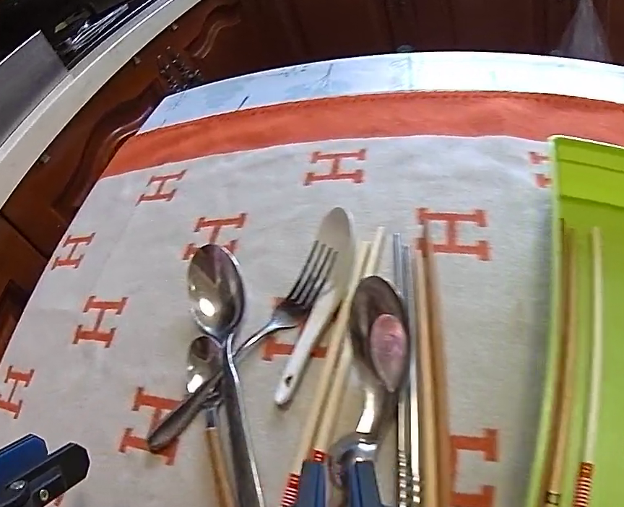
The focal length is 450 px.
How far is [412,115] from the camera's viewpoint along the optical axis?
1.223ft

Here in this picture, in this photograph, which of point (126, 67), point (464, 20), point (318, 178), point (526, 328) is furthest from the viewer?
point (464, 20)

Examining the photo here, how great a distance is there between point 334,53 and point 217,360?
0.98m

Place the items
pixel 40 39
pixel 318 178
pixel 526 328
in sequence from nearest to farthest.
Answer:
pixel 526 328, pixel 318 178, pixel 40 39

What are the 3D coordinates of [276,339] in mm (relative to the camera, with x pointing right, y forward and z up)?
(-21, 259, -51)

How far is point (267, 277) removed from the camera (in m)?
0.29

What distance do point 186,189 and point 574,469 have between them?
0.37 metres

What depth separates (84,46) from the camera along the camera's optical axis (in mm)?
663

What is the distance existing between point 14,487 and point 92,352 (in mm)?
181

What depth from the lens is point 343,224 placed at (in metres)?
0.27

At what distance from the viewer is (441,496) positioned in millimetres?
170

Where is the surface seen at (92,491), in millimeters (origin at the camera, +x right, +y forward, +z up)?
(-143, 225, -141)

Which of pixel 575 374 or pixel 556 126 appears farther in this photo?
pixel 556 126

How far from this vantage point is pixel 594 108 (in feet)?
1.09

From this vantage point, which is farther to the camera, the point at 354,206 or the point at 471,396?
the point at 354,206

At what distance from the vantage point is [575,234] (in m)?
0.25

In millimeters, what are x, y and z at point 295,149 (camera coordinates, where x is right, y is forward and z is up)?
(-15, 383, 93)

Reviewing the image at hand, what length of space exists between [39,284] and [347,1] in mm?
893

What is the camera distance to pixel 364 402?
0.714 ft

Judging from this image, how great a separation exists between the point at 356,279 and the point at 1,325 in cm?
42.7

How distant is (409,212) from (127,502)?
260 millimetres

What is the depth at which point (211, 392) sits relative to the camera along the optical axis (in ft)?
0.80

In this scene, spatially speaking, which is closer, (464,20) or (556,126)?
(556,126)
